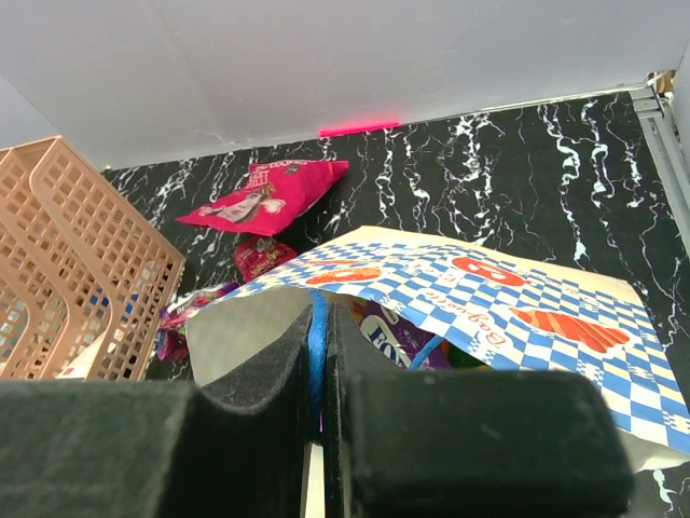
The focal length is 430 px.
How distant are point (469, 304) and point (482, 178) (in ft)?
1.522

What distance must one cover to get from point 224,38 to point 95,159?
51.4 cm

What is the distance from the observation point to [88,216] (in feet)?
1.818

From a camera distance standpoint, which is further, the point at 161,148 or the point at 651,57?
the point at 161,148

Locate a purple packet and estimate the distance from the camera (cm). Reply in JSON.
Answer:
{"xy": [174, 317], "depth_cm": 60.1}

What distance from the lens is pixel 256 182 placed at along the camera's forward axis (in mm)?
698

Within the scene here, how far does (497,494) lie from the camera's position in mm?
29

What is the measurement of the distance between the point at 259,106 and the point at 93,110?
37.4 cm

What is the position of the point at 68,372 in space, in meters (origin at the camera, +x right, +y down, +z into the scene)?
(-0.372, 0.147, 0.563)

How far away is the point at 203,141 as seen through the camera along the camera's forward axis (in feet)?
2.983

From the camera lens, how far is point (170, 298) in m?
0.691

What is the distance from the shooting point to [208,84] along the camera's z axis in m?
0.793

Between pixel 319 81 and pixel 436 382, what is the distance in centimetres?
79.4

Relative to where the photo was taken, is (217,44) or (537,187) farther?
(217,44)

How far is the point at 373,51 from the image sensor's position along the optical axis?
693 mm

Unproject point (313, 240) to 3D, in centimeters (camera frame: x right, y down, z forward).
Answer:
(-5.1, -3.6, 67.1)

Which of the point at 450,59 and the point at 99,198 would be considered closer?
the point at 99,198

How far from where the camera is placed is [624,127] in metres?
0.612
